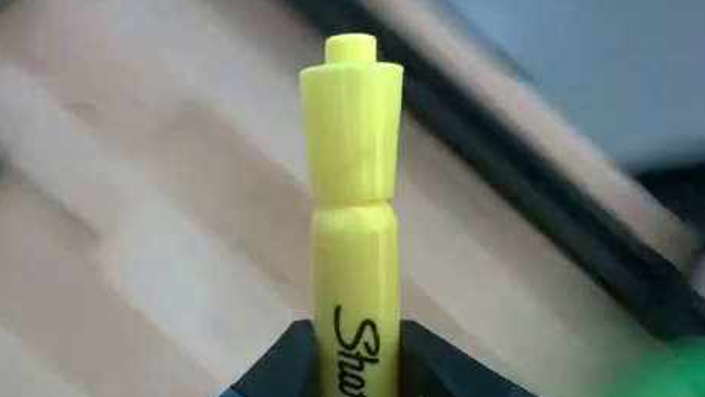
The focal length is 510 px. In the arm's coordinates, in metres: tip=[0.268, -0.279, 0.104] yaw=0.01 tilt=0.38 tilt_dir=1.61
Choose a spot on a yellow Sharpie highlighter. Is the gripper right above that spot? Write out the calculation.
Yellow Sharpie highlighter: pixel (352, 219)
Where the gripper would land: (364, 347)
Offset right in the image ≈ -0.004 m
Offset up in the image ≈ 0.025 m
Image right, in the arm's axes = (cos(yaw), sin(yaw)) = (cos(0.01), sin(0.01)) = (1.000, 0.010)
Image up, in the arm's axes = (-sin(yaw), cos(yaw)) = (-0.010, 1.000)
Move = offset right * image right + offset up * image up = -0.004 * (1.000, 0.010) + 0.025 * (-0.010, 1.000) = (-0.004, 0.025) m
Target = tip + move = (0.268, -0.279) + (-0.004, 0.025) = (0.264, -0.254) m
Distance to move = sqrt((-0.004)^2 + 0.025^2) = 0.025 m
Lined up (within 0.02 m)? 0.025 >= 0.02, so no
